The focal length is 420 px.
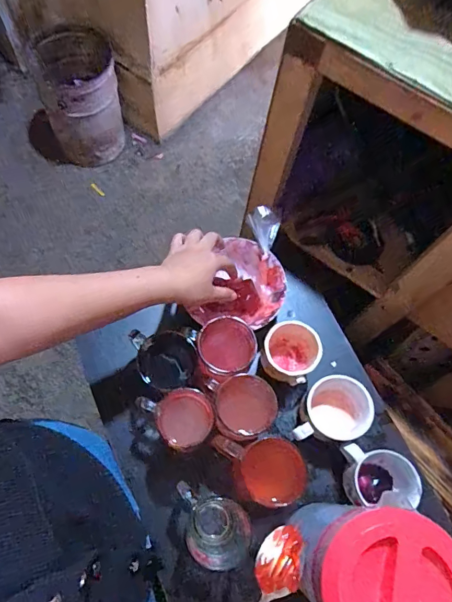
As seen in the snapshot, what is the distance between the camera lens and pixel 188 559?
20.75 inches

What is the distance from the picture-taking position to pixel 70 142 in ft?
5.18

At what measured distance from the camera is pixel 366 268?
768 mm

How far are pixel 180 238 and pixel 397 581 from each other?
0.45m

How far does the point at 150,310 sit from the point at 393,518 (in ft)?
1.41

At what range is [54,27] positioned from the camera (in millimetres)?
1393

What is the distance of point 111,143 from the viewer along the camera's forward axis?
5.354ft

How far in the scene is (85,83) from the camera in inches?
56.28

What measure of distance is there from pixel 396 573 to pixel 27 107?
178.9 centimetres

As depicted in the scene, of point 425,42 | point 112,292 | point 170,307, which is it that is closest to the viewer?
point 112,292

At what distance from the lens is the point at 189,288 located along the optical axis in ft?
1.67

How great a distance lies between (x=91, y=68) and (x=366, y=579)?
1.74m

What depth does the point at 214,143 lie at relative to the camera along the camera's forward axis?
1687mm

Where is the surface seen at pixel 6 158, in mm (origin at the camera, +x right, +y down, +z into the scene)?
(-851, -530, 1577)

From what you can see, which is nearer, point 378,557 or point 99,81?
point 378,557

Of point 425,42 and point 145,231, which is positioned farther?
point 145,231

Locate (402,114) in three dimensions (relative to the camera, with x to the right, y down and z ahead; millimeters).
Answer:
(190, -202, 517)

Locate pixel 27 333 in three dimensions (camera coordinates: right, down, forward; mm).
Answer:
(-200, 35, 393)

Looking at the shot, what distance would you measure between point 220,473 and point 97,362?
0.24 meters

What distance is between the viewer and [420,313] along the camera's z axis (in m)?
0.72

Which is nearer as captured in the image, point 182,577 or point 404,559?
point 404,559

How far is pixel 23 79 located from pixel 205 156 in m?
0.71

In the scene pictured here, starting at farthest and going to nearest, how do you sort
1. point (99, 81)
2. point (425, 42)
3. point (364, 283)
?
point (99, 81), point (364, 283), point (425, 42)
